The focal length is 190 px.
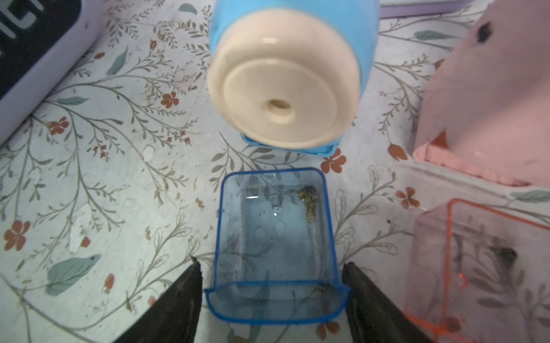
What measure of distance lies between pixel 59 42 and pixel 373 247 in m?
0.26

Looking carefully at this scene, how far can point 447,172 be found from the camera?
0.11 metres

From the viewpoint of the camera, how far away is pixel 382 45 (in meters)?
0.15

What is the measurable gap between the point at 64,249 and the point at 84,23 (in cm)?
17.0

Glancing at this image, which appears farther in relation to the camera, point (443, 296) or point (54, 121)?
point (54, 121)

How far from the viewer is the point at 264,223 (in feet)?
0.37

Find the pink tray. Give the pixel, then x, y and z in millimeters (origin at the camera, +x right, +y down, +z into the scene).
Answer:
(475, 266), at (102, 46, 96)

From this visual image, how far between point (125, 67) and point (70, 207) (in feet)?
0.37

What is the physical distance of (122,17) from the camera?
0.619 feet

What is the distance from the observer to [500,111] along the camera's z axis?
0.06 metres

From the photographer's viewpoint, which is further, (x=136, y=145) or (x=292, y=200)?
(x=136, y=145)

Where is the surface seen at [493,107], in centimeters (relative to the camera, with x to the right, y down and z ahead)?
(7.4, -1.9, 6.4)

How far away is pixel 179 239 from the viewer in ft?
0.37

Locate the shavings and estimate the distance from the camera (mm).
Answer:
(309, 201), 113 mm

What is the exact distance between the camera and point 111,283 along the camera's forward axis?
10.9 centimetres

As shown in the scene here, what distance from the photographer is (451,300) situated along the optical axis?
0.09 metres

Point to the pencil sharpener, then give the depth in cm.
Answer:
(286,59), 4.9 cm

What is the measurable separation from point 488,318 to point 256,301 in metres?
0.11

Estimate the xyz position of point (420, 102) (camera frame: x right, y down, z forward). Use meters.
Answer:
(0.100, -0.042, 0.129)

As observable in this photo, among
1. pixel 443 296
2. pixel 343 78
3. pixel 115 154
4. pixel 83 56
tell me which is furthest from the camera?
pixel 83 56
